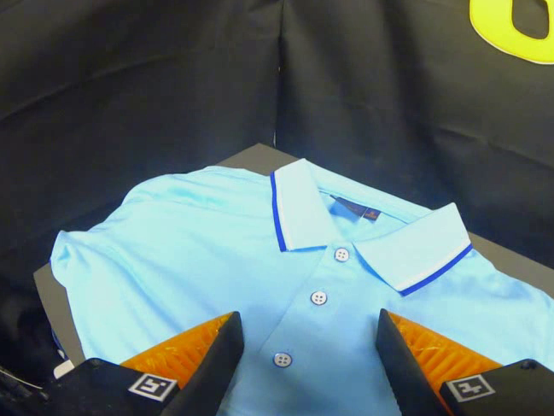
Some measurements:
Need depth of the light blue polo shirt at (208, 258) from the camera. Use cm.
Around 19.1 cm.
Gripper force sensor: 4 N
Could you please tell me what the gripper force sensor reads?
4 N.
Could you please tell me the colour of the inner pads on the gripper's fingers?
Orange.
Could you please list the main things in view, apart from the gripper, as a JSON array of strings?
["light blue polo shirt", "dark flat surface under the shirt", "black fabric backdrop", "yellow curved shape"]
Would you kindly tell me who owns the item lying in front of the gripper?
Sorry, I can't tell from the photo.
